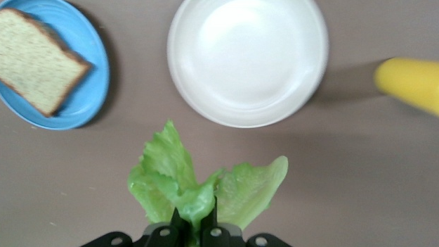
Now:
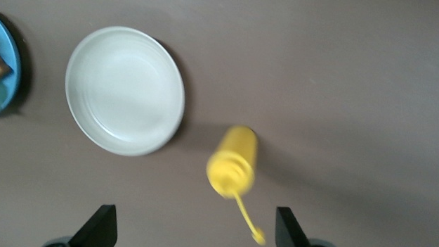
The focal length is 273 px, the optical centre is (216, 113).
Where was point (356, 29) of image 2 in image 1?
out of view
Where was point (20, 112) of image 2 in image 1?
[111, 115]
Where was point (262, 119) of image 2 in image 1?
[419, 43]
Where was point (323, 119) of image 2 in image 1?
out of view
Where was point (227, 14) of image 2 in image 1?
out of view
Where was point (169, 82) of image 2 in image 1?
[297, 27]
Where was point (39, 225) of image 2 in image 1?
hidden
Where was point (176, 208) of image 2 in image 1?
[321, 176]
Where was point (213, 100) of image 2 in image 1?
[353, 36]
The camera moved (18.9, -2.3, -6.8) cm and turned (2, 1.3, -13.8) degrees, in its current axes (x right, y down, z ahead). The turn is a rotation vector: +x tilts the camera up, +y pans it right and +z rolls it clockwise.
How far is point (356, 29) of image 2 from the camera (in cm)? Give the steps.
Match in image 1: out of view, so can't triangulate
Depth by eye ≈ 36.4 cm
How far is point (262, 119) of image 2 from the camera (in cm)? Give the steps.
Match in image 1: (419, 43)
Lens distortion: small
Corrected for the turn = (419, 43) rotated by (-2, -1.3, 13.8) degrees = (418, 102)
Parallax in x = 418 − 262 = 156 px
Pixels from centre = 418 − 216 = 202 px
Depth = (focal length × move right − pixels from centre × move ahead) / parallax = (273 × 18.9 − 202 × (-6.8)) / 156 = (5159.7 − (-1373.6)) / 156 = 6533.3 / 156 = 41.9 cm
